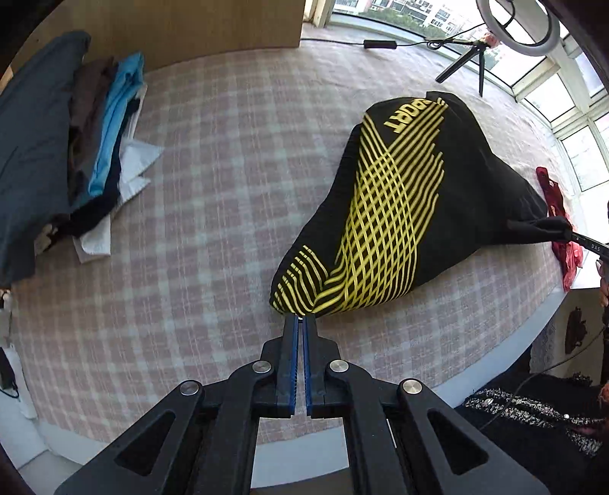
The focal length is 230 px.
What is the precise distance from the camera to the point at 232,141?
239mm

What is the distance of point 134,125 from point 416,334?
1.435 feet

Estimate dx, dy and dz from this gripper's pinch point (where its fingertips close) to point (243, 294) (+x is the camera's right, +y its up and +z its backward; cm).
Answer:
(-5.4, 0.0, -8.3)

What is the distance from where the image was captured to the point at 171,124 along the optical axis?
0.232 m

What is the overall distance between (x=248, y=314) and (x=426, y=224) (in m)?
0.197

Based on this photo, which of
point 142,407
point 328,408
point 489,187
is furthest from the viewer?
point 489,187

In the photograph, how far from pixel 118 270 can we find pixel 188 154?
0.496 feet

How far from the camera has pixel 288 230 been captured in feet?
0.758

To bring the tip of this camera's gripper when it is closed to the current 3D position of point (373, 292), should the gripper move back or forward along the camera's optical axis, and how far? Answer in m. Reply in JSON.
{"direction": "forward", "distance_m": 0.066}

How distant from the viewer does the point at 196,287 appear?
0.680 feet

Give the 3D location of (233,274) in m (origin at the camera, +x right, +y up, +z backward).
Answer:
(-0.064, -0.016, -0.215)

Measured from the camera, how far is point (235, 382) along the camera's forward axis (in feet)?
0.221

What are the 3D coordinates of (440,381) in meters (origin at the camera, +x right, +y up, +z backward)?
(0.177, -0.157, -0.228)

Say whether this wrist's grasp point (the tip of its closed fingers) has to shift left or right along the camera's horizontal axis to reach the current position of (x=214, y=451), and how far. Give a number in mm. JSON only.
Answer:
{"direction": "left", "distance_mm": 21}

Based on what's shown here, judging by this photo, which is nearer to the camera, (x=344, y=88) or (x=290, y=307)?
(x=290, y=307)

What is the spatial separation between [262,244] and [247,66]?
292mm

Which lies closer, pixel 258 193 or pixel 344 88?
pixel 258 193

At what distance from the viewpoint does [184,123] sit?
0.771 ft

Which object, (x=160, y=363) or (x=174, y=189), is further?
(x=174, y=189)

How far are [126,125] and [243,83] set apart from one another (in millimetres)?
173

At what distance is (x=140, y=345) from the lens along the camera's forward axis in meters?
0.186

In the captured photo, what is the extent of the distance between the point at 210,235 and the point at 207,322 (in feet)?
0.275

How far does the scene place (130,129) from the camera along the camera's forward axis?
210 millimetres

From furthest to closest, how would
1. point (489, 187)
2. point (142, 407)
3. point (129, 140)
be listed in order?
point (489, 187) → point (129, 140) → point (142, 407)

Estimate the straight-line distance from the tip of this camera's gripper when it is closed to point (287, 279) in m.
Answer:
0.066

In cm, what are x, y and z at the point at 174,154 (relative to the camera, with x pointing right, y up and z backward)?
(-14.8, 12.1, -22.6)

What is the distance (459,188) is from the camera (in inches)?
9.36
